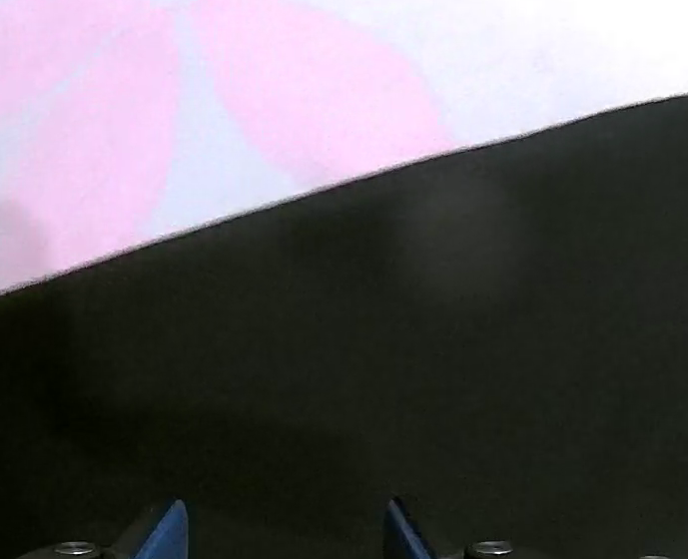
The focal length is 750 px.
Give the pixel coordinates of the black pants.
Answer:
(393, 316)

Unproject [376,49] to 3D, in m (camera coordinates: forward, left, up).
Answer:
(0.272, -0.013, 0.087)

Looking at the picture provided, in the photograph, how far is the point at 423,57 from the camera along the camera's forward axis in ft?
0.880

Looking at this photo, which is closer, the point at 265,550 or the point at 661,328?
the point at 265,550

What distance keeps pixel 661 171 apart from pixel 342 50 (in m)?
0.124

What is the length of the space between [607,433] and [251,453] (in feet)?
0.281

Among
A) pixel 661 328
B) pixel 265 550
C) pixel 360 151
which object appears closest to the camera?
pixel 265 550

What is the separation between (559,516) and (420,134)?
13.9cm

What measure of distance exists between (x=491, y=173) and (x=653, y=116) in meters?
0.066

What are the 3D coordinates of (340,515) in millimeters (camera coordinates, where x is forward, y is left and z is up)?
(158, 0, -52)

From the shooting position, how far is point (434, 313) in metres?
0.192

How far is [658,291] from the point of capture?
0.653 ft

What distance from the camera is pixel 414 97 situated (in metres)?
0.258

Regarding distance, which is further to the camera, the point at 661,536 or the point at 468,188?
the point at 468,188

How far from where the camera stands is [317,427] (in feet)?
0.546

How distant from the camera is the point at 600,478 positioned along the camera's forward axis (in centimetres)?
16.3

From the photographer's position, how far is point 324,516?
15.7 cm

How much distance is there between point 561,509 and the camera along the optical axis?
158mm
